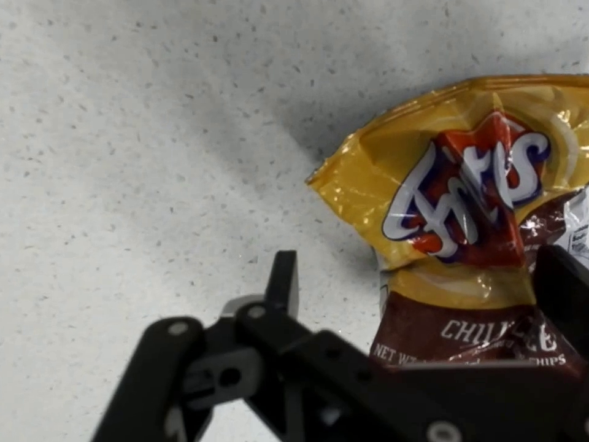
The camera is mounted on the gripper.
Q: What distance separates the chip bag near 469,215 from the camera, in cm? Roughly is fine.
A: Estimated at 15cm.
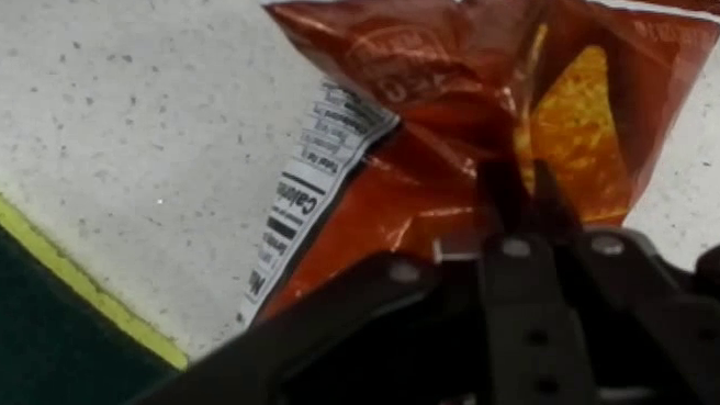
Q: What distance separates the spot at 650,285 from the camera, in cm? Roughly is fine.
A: Estimated at 12cm.
